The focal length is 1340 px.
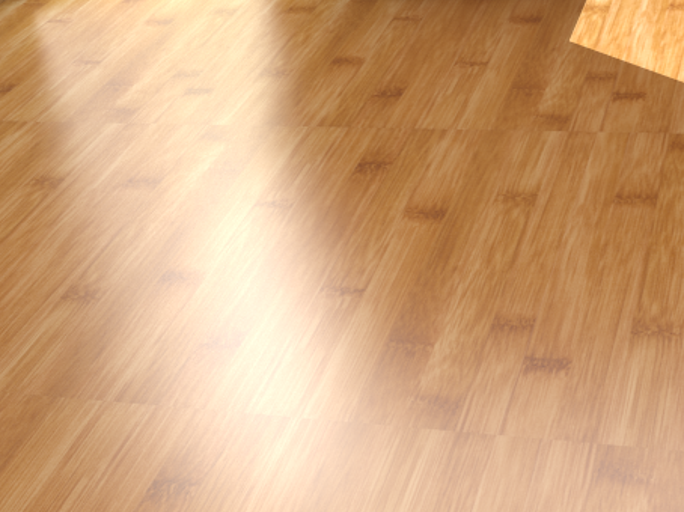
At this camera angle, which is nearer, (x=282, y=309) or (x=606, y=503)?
(x=606, y=503)

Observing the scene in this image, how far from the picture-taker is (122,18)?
3.06m

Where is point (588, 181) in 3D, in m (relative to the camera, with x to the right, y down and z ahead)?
(0.39, -0.12, 2.09)

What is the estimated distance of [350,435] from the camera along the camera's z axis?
1604mm

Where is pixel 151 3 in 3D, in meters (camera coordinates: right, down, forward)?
(-0.44, -0.59, 3.13)

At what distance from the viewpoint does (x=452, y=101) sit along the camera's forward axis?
7.97 ft

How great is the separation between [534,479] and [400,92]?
1.15 metres

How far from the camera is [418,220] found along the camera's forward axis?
2.05 m

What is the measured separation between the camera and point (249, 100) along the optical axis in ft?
8.38

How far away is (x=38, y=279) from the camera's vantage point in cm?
204

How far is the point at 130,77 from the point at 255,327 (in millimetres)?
1049

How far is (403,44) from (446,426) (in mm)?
1280

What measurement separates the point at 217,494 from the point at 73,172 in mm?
983

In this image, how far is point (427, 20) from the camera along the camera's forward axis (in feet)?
9.23

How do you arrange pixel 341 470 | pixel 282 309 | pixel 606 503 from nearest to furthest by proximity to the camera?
1. pixel 606 503
2. pixel 341 470
3. pixel 282 309

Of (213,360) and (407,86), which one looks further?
(407,86)

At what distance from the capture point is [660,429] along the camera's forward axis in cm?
154

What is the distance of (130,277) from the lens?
2.01 m

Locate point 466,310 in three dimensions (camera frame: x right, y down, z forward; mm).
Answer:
(169, 75, 1813)

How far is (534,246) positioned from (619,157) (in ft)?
1.01

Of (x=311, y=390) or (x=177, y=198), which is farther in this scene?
(x=177, y=198)

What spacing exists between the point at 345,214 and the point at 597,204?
0.39 m

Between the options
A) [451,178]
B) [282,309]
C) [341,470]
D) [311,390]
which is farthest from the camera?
[451,178]
